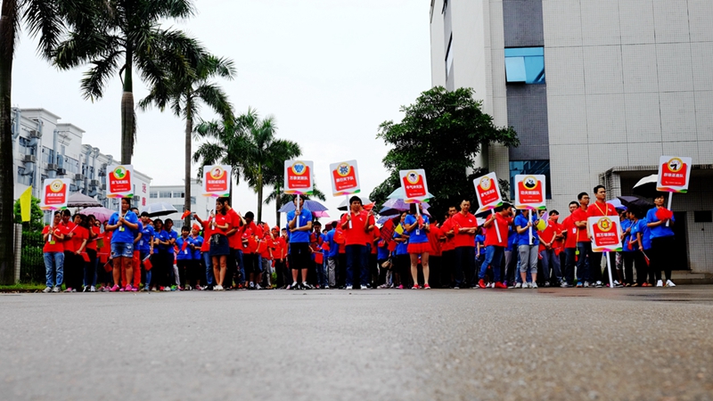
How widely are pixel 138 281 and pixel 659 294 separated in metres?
11.6

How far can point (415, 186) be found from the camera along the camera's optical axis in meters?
15.5

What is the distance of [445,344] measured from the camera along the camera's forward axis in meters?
3.60

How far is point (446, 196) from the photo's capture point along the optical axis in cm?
2708

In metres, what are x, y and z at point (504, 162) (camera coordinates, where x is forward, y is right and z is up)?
(28.83, 5.89, 1.51)

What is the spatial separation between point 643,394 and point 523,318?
2.98 metres

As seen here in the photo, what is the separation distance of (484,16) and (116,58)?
14359 millimetres

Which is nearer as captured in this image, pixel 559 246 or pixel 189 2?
pixel 559 246

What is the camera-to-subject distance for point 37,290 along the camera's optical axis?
1675cm

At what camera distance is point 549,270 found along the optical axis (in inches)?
669

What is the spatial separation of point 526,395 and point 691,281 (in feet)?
79.7

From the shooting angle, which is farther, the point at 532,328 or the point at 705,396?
the point at 532,328

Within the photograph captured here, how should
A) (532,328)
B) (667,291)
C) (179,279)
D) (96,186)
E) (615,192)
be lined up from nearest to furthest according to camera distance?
(532,328) → (667,291) → (179,279) → (615,192) → (96,186)

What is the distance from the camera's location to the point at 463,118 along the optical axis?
28.2 m

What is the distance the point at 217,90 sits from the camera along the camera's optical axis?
3575 cm

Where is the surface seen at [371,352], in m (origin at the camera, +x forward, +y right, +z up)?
(3.32, 0.07, -0.70)

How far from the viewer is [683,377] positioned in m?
2.54

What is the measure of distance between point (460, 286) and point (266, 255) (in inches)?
266

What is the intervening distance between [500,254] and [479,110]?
14036 mm

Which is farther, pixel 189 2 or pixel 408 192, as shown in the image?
pixel 189 2

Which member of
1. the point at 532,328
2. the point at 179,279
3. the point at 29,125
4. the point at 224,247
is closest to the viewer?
the point at 532,328

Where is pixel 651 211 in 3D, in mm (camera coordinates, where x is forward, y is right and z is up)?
(14570, 5940, -225)

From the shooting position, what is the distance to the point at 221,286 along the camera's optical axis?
48.8 ft
